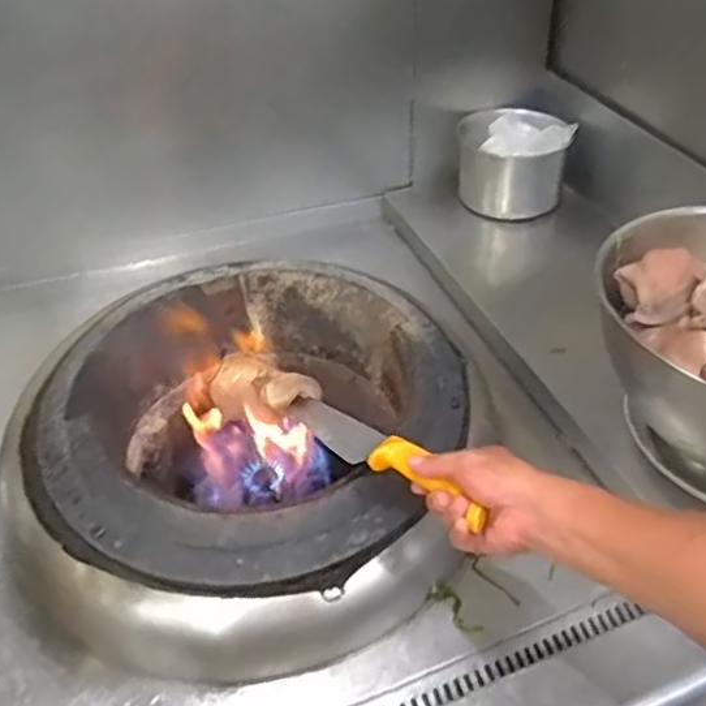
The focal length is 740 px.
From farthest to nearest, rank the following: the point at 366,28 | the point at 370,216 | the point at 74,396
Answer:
the point at 370,216, the point at 366,28, the point at 74,396

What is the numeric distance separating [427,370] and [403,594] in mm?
244

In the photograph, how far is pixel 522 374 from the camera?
102.9cm

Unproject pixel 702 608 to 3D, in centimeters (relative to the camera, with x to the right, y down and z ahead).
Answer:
(22.1, 16.1, 46.1)

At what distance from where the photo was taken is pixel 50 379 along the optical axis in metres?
0.879

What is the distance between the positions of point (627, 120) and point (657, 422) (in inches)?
23.96

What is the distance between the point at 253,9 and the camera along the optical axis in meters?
1.180

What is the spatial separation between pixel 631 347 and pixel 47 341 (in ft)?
2.951

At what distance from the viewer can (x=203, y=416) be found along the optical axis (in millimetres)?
960

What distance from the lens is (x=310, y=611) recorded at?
2.466 feet

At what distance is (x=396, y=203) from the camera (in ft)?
4.357

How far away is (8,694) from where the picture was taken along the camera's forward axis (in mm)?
755

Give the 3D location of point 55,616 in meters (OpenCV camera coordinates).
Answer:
(-0.285, 0.253, 0.768)

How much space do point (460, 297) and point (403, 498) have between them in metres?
0.482

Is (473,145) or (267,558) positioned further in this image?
(473,145)

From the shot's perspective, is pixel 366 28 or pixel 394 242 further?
pixel 394 242

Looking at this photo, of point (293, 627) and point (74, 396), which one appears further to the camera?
point (74, 396)

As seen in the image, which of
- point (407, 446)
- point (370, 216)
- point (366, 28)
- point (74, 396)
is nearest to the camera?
point (407, 446)

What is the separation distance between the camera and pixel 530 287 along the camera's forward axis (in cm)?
121.7

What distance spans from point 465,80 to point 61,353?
2.547ft

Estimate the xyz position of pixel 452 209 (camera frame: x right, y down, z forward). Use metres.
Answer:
(0.190, -0.273, 1.368)

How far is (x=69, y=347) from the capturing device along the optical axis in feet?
2.978

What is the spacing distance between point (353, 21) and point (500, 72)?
269 millimetres
